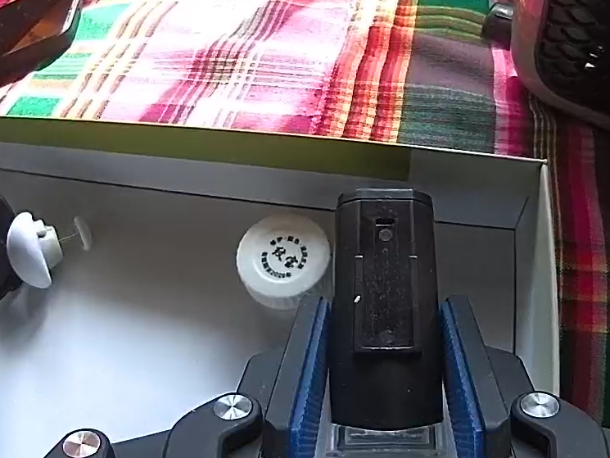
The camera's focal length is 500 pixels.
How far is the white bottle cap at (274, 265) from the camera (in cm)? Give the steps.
Physical span ≈ 2.7 cm
Edges: (248, 292), (315, 224)
Span in pixels = sqrt((315 - 248)^2 + (292 - 224)^2) = 95 px
Depth = focal length * physical span / span in pixels = 500 * 2.7 / 95 = 14.2 cm
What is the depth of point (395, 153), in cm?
13.7
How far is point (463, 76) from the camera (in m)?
0.204
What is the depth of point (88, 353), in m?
0.134
